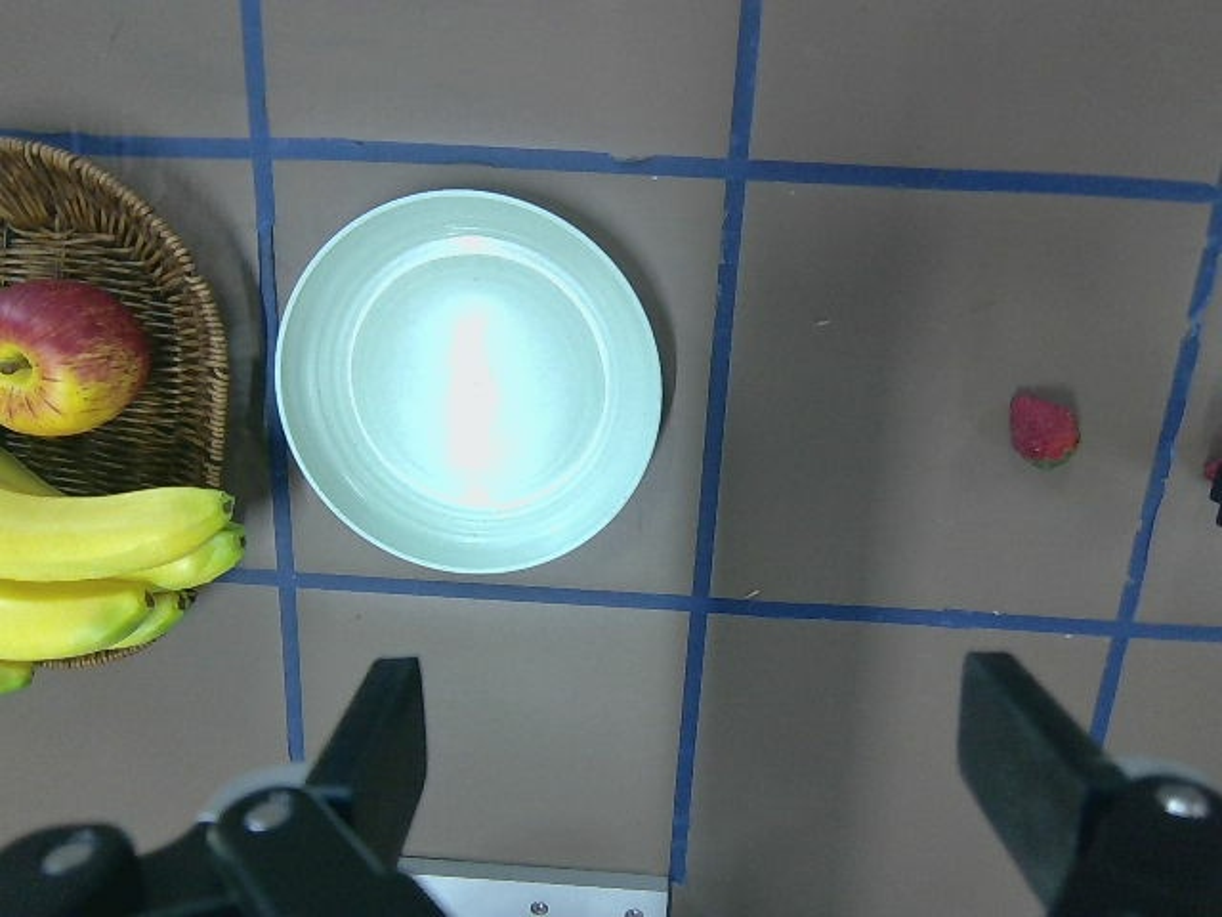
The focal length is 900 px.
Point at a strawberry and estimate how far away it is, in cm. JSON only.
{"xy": [1045, 434], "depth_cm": 45.3}
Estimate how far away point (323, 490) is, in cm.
46.9
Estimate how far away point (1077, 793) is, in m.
0.107
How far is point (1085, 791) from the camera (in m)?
0.107
